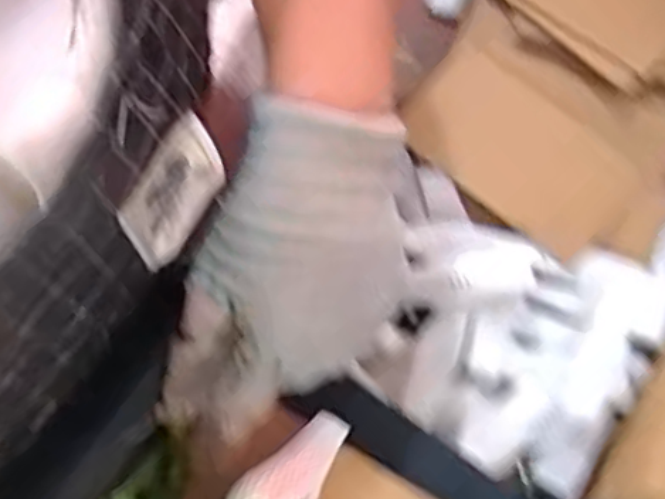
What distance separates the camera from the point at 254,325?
0.986 ft

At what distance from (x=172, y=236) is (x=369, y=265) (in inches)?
2.91

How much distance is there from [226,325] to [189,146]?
0.07m

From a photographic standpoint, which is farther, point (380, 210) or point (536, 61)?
point (536, 61)

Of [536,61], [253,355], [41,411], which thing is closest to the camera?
[41,411]

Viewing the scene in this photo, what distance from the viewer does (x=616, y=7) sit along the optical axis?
545 millimetres

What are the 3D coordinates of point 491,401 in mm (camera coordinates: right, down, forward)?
(90, 87, 472)

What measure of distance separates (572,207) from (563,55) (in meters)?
0.10

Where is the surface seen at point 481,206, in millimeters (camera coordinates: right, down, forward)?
(91, -26, 510)

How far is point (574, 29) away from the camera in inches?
21.02

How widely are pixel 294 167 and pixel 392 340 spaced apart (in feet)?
0.66

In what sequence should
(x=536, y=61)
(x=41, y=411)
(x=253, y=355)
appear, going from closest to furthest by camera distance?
(x=41, y=411)
(x=253, y=355)
(x=536, y=61)

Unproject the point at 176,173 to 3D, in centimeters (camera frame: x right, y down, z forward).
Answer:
(-5.1, -2.5, 27.4)

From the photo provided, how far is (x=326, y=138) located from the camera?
30.0 centimetres

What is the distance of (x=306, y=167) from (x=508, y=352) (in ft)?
0.81

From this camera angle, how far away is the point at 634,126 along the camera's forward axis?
0.52 meters

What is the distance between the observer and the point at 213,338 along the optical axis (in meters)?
0.31

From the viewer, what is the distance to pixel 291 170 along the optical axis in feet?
0.98

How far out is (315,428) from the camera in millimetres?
345

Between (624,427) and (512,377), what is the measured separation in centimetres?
7.0

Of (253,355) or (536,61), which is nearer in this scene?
(253,355)

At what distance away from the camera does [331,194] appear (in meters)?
0.30

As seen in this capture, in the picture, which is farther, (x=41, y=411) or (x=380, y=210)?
(x=380, y=210)
